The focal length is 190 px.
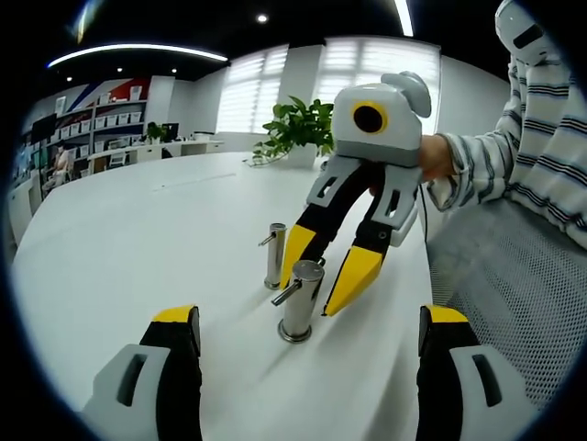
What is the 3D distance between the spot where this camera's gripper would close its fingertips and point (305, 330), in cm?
2.2

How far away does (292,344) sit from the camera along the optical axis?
0.405 feet

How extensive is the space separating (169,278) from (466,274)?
1.270ft

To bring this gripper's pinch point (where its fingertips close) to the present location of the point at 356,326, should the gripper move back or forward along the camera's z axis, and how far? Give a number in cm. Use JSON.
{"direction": "forward", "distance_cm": 3.2}

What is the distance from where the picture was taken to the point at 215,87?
3280 millimetres

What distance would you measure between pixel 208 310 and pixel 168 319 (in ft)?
0.227

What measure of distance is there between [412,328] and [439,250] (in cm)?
21.8

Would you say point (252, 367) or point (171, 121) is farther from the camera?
point (171, 121)

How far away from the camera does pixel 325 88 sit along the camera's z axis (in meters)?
2.250

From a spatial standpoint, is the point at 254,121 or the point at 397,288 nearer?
the point at 397,288

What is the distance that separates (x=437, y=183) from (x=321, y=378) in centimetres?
23.9

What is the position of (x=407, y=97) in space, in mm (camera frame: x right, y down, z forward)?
(78, -97, 111)

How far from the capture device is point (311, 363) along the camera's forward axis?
111mm

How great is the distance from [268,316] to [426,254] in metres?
0.282

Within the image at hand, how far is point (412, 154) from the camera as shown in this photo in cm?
12.5

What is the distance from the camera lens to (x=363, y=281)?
11.2cm

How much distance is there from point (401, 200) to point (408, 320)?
0.120m

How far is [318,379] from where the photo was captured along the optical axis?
0.099 m

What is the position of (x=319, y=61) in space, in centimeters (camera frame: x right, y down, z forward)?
(19.9, -241.3, 211.9)

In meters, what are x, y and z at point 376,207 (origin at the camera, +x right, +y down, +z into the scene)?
(0.050, -0.012, 0.131)

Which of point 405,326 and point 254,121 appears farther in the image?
point 254,121

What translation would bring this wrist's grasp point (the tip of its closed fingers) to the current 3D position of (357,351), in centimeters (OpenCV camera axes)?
(3.6, 4.0, 0.8)

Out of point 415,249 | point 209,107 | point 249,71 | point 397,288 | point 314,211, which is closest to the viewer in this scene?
point 314,211

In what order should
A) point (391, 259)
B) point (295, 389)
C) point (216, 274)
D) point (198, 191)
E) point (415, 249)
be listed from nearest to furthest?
point (295, 389) < point (216, 274) < point (391, 259) < point (415, 249) < point (198, 191)

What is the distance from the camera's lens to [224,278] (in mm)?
174

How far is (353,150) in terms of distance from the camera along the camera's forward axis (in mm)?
152

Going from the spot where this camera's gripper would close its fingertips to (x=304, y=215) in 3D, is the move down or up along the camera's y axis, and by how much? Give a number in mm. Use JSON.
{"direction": "up", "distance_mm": 65}
